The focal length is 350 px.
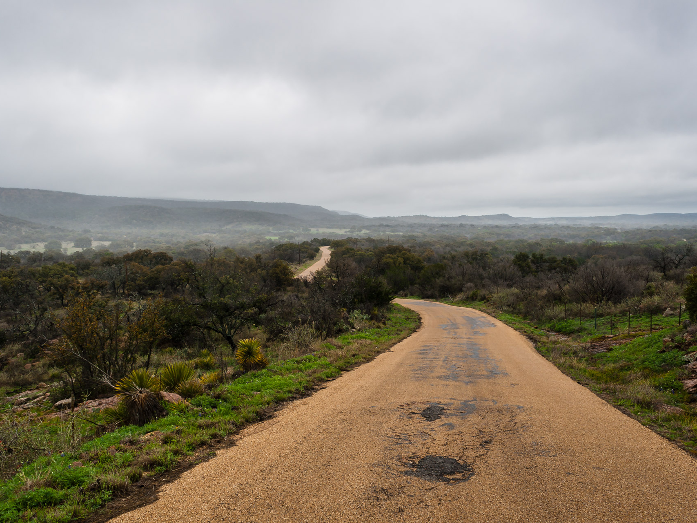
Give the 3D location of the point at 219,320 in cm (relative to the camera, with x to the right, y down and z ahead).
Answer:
(-592, 272, 1553)

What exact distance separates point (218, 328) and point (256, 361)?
26.8 feet

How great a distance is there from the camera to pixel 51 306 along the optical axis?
93.6 ft

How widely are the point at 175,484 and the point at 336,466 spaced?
78.0 inches

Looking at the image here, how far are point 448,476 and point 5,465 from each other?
6.30 metres

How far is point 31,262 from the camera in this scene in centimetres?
5195

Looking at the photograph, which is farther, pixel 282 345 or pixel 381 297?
pixel 381 297

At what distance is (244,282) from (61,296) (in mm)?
25619

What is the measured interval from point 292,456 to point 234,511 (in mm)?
1286

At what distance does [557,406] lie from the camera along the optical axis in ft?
23.6

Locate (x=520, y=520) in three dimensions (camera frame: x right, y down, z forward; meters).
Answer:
(1.74, 2.64, 3.59)

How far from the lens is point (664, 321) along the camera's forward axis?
13703 mm

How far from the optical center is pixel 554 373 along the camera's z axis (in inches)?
413

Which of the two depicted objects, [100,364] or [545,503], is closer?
[545,503]

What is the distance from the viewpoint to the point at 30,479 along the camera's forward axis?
3.86 m

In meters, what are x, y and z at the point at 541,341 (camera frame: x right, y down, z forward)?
(8.55, 3.58, 15.79)

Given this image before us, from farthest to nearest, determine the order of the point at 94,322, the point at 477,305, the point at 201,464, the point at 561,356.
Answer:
the point at 477,305, the point at 561,356, the point at 94,322, the point at 201,464

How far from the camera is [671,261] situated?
34.9 meters

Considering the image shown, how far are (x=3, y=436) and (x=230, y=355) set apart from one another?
11.9m

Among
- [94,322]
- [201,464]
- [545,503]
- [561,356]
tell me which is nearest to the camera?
[545,503]

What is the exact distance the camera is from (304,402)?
7347 millimetres

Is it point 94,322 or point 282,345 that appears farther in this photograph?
point 282,345

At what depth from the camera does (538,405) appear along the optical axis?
7.19 meters
